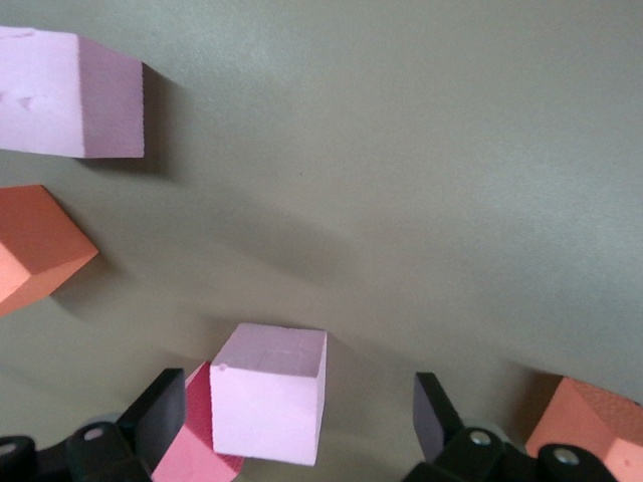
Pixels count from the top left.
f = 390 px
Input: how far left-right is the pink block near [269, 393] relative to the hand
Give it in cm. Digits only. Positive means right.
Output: -2.1
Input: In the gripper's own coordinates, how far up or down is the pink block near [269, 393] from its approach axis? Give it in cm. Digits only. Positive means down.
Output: 2.8
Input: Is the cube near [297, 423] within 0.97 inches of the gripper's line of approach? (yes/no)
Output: no
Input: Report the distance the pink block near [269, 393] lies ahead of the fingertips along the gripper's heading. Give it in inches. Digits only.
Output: 2.2
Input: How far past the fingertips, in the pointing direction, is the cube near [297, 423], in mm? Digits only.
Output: 57
